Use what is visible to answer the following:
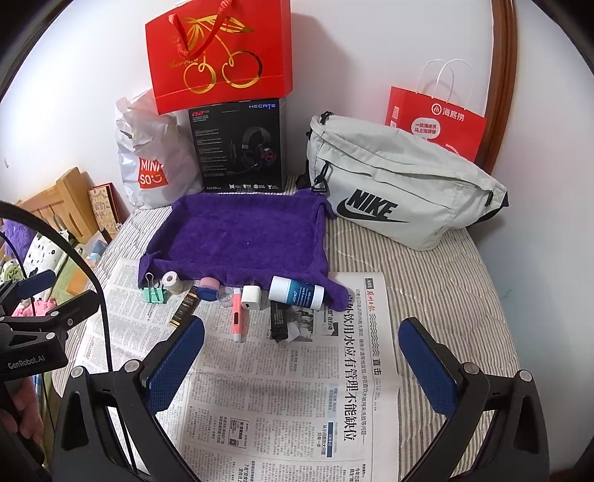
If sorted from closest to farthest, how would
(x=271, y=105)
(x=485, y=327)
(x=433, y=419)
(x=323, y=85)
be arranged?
1. (x=433, y=419)
2. (x=485, y=327)
3. (x=271, y=105)
4. (x=323, y=85)

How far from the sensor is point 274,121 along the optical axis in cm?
41.6

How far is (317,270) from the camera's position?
0.33m

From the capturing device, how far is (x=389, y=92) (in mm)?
421

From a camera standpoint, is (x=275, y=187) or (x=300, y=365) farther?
(x=275, y=187)

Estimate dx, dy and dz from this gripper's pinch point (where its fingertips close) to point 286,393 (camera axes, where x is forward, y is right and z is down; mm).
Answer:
(115, -21, 139)

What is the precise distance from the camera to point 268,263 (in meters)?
0.39

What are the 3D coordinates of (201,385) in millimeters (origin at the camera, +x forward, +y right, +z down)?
(244, -134, 176)

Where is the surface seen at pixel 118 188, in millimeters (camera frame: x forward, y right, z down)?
(650, -714, -249)

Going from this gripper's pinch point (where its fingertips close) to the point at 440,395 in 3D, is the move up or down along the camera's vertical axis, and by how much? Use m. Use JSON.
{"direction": "down", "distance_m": 0.016}

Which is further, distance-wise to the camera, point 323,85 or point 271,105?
point 323,85

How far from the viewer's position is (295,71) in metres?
0.41

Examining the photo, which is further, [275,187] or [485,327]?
[275,187]

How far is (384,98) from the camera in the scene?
0.44 m

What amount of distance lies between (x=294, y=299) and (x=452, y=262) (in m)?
0.34

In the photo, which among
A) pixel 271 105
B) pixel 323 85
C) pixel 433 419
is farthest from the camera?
pixel 323 85

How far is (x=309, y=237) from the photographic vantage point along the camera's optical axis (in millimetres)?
432

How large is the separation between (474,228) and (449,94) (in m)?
0.39

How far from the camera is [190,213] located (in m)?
0.48

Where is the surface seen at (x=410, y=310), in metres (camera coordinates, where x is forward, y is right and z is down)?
(0.328, 0.172, 0.093)

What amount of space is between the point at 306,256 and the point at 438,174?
0.27 meters

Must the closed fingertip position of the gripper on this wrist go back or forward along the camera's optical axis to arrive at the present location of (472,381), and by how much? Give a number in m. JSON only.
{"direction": "back", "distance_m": 0.076}

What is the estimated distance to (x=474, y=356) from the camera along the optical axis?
0.26 metres

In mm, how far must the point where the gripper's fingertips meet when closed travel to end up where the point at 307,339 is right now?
192

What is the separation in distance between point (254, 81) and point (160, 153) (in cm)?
24.5

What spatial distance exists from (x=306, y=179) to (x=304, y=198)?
0.370 feet

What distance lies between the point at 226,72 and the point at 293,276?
0.40 meters
